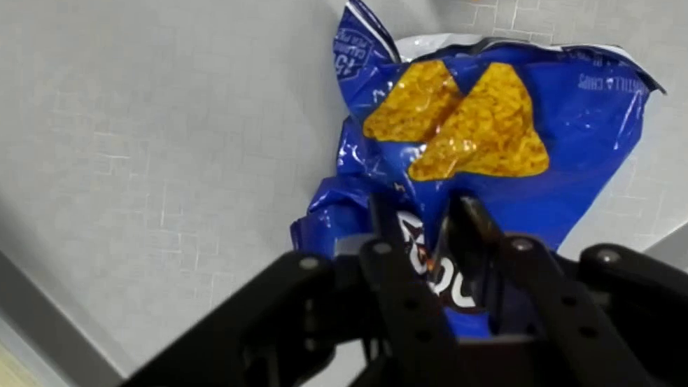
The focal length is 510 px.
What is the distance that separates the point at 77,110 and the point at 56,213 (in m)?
0.049

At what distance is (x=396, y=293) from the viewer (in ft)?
0.333

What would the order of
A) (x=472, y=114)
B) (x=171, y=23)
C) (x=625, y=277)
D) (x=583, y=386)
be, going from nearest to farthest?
(x=583, y=386) → (x=625, y=277) → (x=472, y=114) → (x=171, y=23)

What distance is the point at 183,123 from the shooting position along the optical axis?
0.219m

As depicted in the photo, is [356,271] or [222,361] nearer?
[222,361]

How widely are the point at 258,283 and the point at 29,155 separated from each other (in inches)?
6.59

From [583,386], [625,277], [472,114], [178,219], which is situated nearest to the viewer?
[583,386]

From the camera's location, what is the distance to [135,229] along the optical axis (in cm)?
23.1

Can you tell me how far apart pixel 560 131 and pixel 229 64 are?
0.434 feet

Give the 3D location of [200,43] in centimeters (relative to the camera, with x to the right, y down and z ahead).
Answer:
(-6.1, -6.3, 21.1)

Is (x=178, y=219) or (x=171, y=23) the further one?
(x=178, y=219)

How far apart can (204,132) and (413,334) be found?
0.159 m

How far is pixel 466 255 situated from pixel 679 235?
5.62 inches

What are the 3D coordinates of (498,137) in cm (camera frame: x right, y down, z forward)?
(4.8, -1.8, 16.0)

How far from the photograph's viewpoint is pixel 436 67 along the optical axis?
15.8 centimetres

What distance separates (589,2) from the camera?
20.9 centimetres

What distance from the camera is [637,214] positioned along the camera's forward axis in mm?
233

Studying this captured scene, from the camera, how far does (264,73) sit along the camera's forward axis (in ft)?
0.704

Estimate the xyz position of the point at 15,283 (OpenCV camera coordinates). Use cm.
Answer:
(-15.1, 4.1, 23.3)

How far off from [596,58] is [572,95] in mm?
15

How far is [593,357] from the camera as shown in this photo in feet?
0.272

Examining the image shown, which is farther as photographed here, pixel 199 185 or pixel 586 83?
pixel 199 185

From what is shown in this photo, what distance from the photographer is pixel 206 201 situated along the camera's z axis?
229mm
